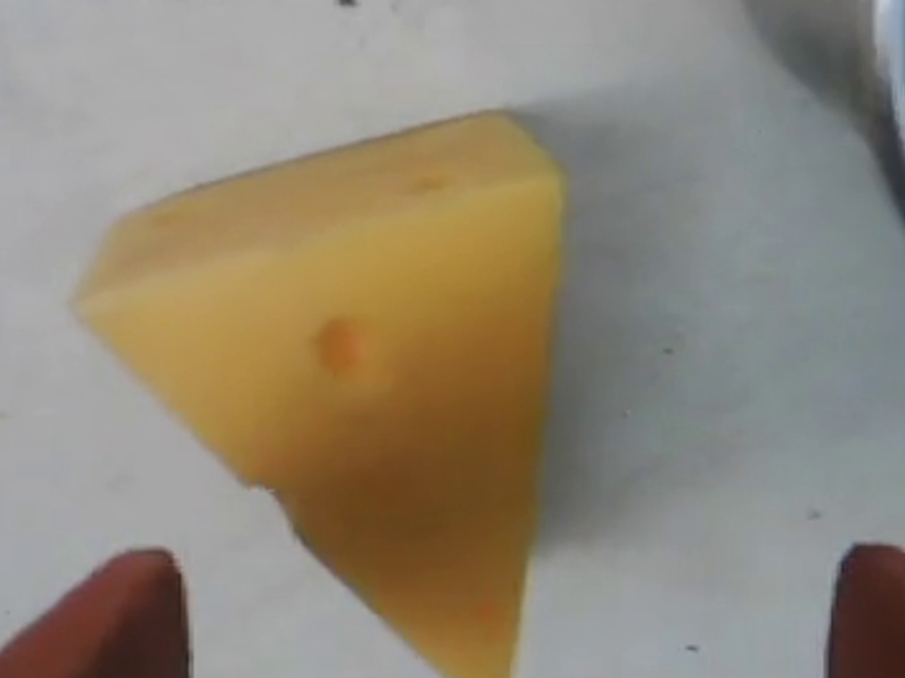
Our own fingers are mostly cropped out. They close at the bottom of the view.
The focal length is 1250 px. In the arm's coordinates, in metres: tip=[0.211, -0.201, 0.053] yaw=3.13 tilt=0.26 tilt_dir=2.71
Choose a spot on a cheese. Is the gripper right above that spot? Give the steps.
Cheese: pixel (360, 355)
Where the gripper would land: (464, 513)
Error right in the picture: about -0.010 m
Error up in the picture: about 0.021 m
Picture right, in the arm's axes = (cos(yaw), sin(yaw)) = (cos(3.13), sin(3.13)) = (-1.000, 0.012)
Picture up, in the arm's axes = (-sin(yaw), cos(yaw)) = (-0.012, -1.000)
Move = error right * picture right + error up * picture up = -0.010 * (-1.000, 0.012) + 0.021 * (-0.012, -1.000) = (0.010, -0.021) m
New position = tip + move = (0.211, -0.201) + (0.010, -0.021) = (0.221, -0.222) m
Distance to move = sqrt(0.010^2 + (-0.021)^2) = 0.023 m
Lined up (within 0.02 m)? 0.023 >= 0.02, so no
